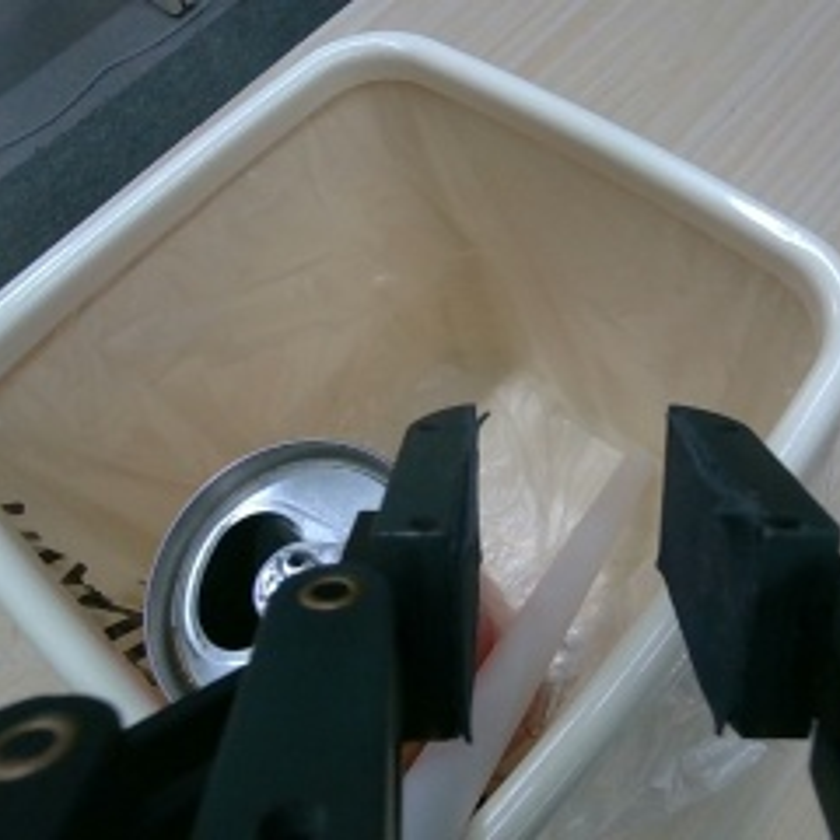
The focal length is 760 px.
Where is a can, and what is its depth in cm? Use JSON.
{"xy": [264, 523], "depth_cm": 12.6}
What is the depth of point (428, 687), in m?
0.077
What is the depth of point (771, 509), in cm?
7.7
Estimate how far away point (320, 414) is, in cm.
27.2
